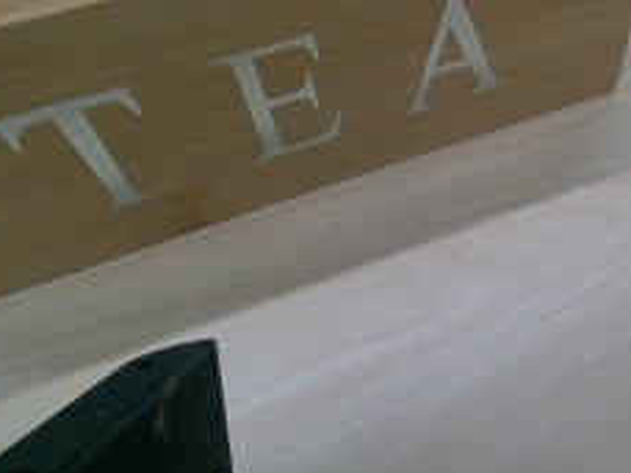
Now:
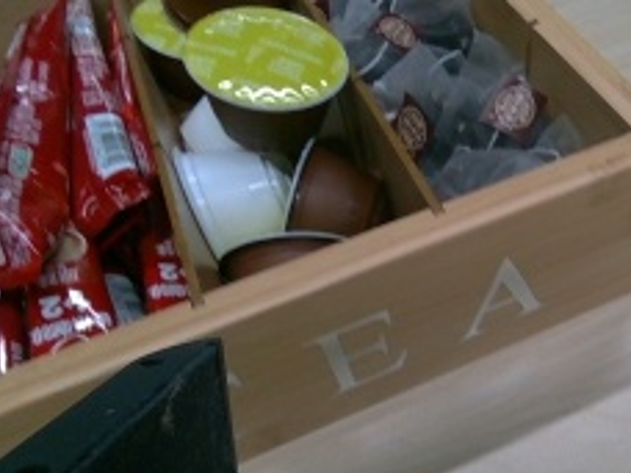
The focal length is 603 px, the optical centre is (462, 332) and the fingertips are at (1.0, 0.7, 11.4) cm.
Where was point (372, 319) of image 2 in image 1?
[294, 44]
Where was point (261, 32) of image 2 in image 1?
out of view
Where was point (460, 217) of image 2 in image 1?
out of view
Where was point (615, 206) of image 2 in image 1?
out of view
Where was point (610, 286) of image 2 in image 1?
[579, 74]
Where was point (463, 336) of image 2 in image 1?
[408, 107]
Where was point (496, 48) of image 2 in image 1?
out of view
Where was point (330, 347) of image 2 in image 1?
[246, 76]
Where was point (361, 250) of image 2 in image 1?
out of view
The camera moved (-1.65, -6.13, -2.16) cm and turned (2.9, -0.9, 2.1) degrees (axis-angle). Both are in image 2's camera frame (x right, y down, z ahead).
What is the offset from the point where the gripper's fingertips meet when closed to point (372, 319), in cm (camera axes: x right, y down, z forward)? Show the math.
In image 1: (294, 44)
Lens distortion: small
Corrected for the turn = (294, 44) rotated by (-2.9, 0.9, -2.1) degrees = (298, 88)
Parallax in y = 88 - 319 = -231 px
Pixels from centre = 88 - 332 = -244 px
Depth = (focal length × move down - pixels from centre × move ahead) / parallax = (603 × (-6.13) - (-244) × (-2.16)) / (-231) = (-3696.39 - 527.04) / (-231) = -4223.43 / (-231) = 18.3 cm
Right of the camera = (x - centre x) × depth / focal length = (372 - 462) × 18.3 / 603 = -2.7 cm
Down from the camera = (y - centre y) × depth / focal length = (319 - 332) × 18.3 / 603 = -0.4 cm
Offset = (right, down, depth) - fingertips = (-2.7, -0.4, 18.3) - (1.0, 0.7, 11.4) = (-3.7, -1.1, 6.9) cm
If I closed now, would that point be between the fingertips? no
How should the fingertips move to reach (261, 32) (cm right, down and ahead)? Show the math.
In image 1: out of view, so can't triangulate
Depth ≈ 20.6 cm
Right of the camera ≈ -6.9 cm
Down from the camera ≈ -10.4 cm
Offset = (right, down, depth) - fingertips = (-6.9, -10.4, 20.6) - (1.0, 0.7, 11.4) = (-7.9, -11.1, 9.2) cm
If I closed now, would that point be between the fingertips? no
